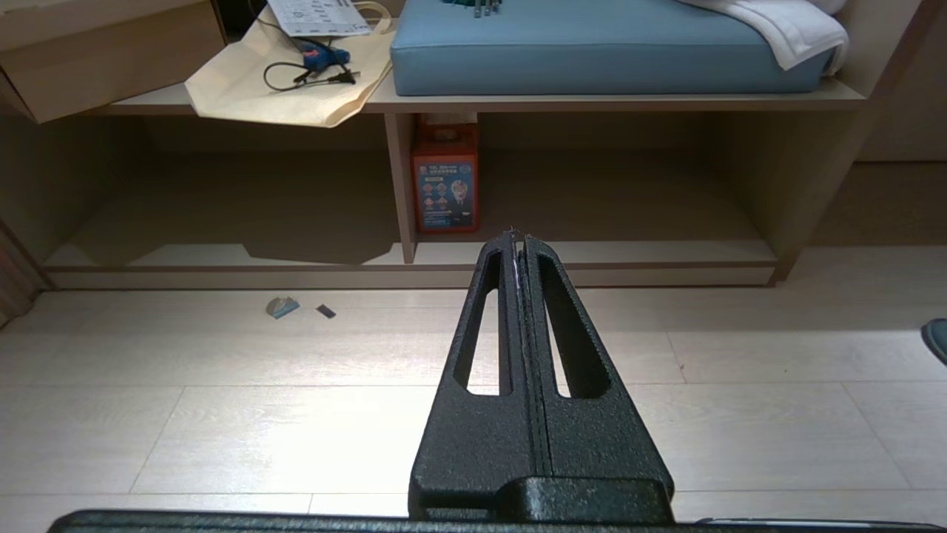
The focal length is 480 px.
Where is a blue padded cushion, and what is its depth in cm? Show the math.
Position in the image: (560, 47)
Edge pixels: (391, 47), (769, 47)
Size in pixels = 769 - 391 = 378 px
Actual size: about 60.0 cm
Distance = focal length * actual size / size in pixels = 480 * 60.0 / 378 = 76.2 cm
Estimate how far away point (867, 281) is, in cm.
106.3
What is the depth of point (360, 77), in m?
0.84
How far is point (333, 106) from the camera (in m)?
0.76
